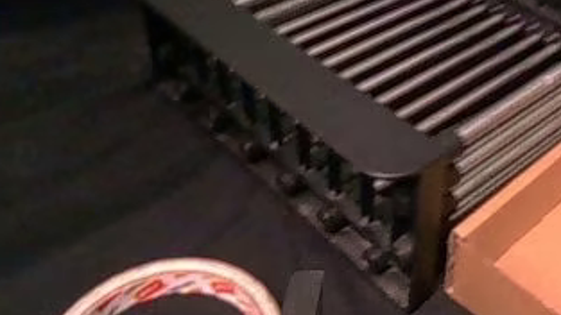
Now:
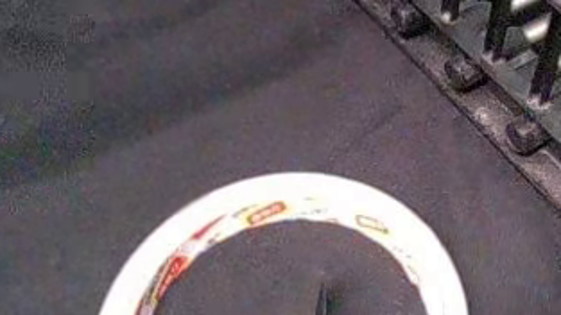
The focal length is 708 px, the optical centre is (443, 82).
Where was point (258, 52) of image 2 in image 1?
[144, 184]
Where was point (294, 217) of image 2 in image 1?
[170, 291]
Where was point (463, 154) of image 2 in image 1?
[290, 237]
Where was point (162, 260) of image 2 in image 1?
out of view
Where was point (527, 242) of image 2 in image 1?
[332, 288]
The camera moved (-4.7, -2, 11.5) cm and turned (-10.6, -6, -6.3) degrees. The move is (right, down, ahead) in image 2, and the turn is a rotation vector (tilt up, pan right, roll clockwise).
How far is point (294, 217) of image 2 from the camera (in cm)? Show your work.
Same point in image 1: (170, 291)
Lens distortion: small
With the camera's turn undone = (170, 291) rotated by (10.6, 6, 6.3) degrees = (247, 125)
Shift in y = 125 − 217 = -92 px
Pixels from centre = 125 − 82 = 43 px
Depth = (focal length × move down − pixels from centre × move ahead) / shift = (708 × (-2) − 43 × 11.5) / (-92) = (-1416 − 494.5) / (-92) = -1910.5 / (-92) = 20.8 cm
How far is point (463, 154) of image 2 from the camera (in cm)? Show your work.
Same point in image 1: (290, 237)
Lens distortion: small
With the camera's turn undone = (290, 237) rotated by (10.6, 6, 6.3) degrees = (360, 89)
Shift in x = 360 − 463 = -103 px
Pixels from centre = 360 − 443 = -83 px
Depth = (focal length × move right − pixels from centre × move ahead) / shift = (708 × (-4.7) − (-83) × 11.5) / (-103) = (-3327.6 − (-954.5)) / (-103) = -2373.1 / (-103) = 23.0 cm
